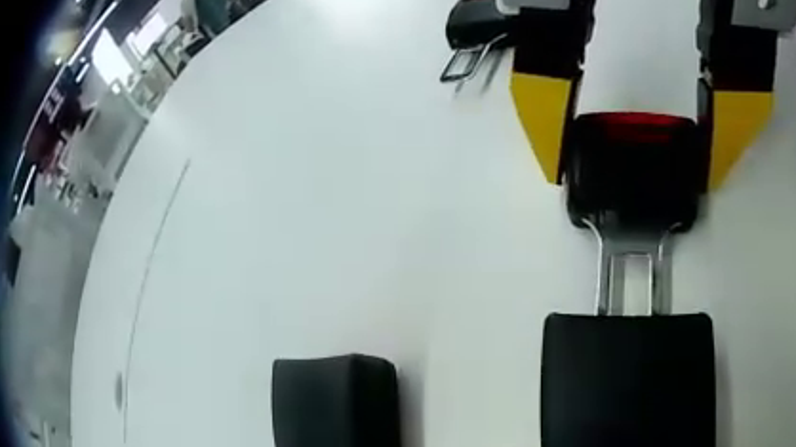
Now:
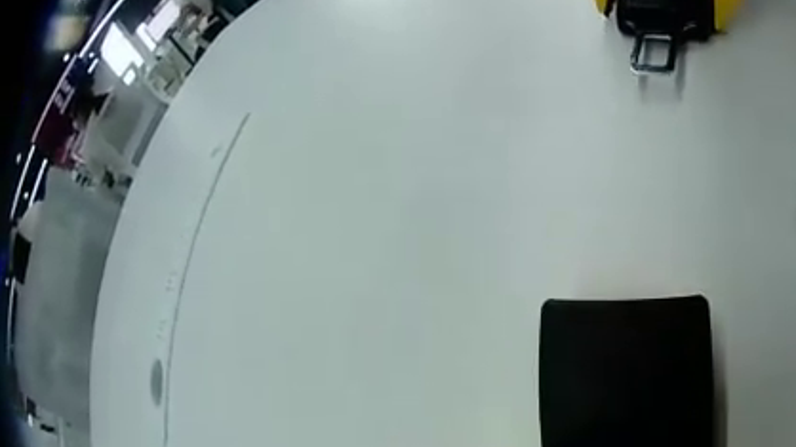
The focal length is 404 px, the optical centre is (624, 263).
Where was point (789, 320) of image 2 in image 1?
[508, 378]
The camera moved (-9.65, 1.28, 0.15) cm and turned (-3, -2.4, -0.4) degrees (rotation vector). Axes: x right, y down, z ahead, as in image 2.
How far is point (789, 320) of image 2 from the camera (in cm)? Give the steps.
Same point in image 1: (508, 378)
Lens distortion: too large to triangulate
Depth by eye ≈ 13.9 cm
